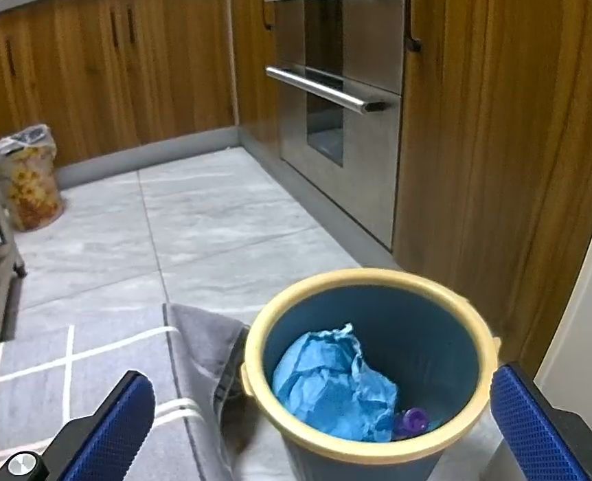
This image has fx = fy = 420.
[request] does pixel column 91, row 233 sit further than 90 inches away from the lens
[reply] no
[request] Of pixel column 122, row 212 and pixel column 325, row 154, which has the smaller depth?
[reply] pixel column 325, row 154
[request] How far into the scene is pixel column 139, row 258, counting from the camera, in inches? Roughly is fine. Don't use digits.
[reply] forty-two inches
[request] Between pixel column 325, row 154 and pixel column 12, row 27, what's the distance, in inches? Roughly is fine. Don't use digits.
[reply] forty-eight inches
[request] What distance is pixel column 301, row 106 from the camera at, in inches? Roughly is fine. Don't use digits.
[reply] forty-two inches
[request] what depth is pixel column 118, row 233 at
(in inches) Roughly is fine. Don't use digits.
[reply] forty-seven inches
